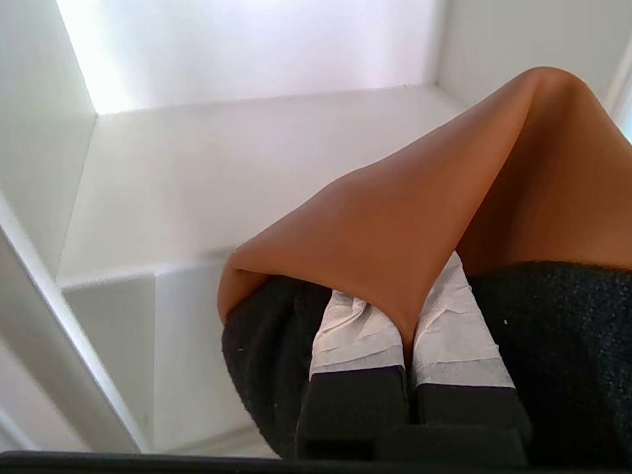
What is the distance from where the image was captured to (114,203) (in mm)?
690

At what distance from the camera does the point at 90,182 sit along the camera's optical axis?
727 millimetres

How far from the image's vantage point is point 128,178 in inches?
29.13

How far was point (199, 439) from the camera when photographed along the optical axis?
0.885m

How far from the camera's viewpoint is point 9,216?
493 millimetres

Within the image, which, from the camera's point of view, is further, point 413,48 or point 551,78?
point 413,48

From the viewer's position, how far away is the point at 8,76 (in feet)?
1.752

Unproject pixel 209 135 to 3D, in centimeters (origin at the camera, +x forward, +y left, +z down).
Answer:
(88.7, 21.3, -20.3)

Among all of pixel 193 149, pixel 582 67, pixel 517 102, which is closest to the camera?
pixel 517 102

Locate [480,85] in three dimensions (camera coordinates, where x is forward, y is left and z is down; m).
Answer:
(0.885, -0.349, -0.321)

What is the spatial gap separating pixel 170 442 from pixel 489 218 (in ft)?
3.006

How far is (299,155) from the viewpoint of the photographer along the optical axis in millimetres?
830

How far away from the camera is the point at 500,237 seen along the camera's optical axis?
14.4cm

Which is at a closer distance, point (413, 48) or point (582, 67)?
point (582, 67)

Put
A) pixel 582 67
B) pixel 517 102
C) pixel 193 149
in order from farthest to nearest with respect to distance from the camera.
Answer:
pixel 193 149, pixel 582 67, pixel 517 102

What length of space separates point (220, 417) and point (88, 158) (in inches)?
22.47

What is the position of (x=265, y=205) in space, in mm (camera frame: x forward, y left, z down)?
(698, 79, -51)

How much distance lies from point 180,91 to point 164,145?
142 millimetres

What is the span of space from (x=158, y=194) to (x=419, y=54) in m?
0.684

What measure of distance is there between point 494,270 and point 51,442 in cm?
64.2

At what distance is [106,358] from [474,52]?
0.909 meters

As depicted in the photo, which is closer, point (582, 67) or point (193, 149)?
point (582, 67)

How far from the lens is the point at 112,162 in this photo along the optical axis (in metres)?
0.774
